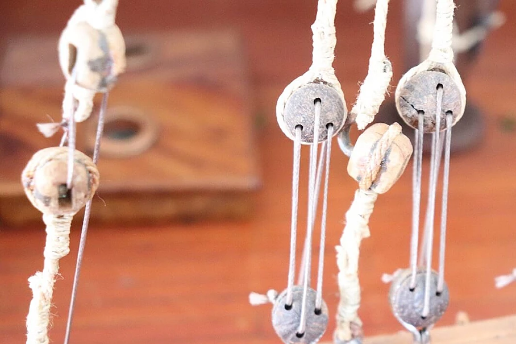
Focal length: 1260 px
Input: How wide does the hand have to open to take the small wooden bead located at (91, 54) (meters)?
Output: 0.010 meters
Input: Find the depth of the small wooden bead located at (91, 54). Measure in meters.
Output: 0.181 meters
